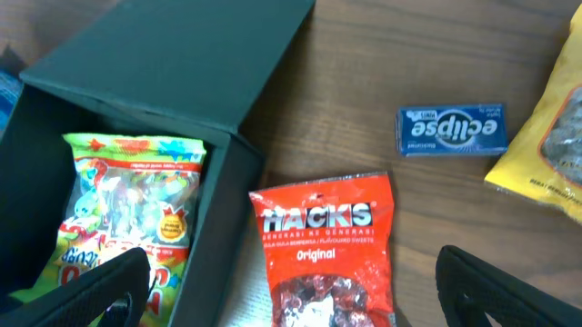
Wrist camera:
Relative to where the hand is now, is the yellow bag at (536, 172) left or right?
right
Relative to where the hand is now, is the small blue Eclipse pack at (459, 130) left or right?
right
Relative to where the hand is now, is the red snack packet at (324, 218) left or right?
right
How far is it, along the gripper's heading, from the fingertips to the red snack packet? Don't use digits.
twelve centimetres
Suppose you drive the end effector forward by 7.2 centimetres. Would you still come up short of the yellow bag?
yes
